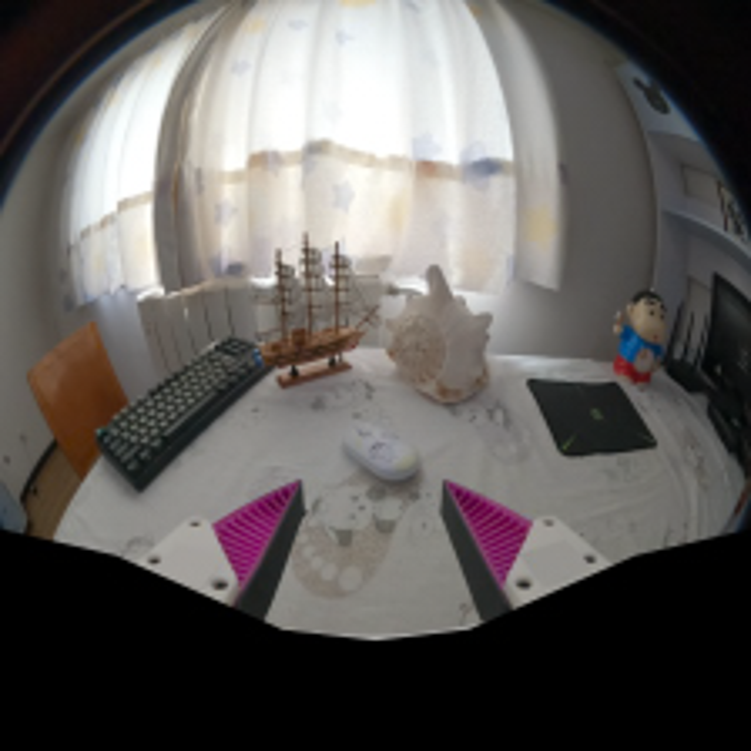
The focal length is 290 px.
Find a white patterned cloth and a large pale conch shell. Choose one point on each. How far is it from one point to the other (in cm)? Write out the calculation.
White patterned cloth: pixel (400, 571), depth ≈ 21.7 cm
Large pale conch shell: pixel (440, 347), depth ≈ 43.3 cm
Gap in the image plane ≈ 23.0 cm
Depth gap = 43.3 - 21.7 = 21.6 cm
Straight-line distance = √(gap in the image plane² + depth gap²) = √(23.0² + 21.6²) = 31.6 cm
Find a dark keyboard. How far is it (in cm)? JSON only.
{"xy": [142, 440], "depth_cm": 27.9}
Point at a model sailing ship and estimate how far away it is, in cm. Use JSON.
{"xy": [323, 350], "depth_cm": 46.9}
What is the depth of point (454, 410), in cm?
42.8
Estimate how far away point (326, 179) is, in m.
0.56
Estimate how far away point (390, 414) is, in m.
0.42
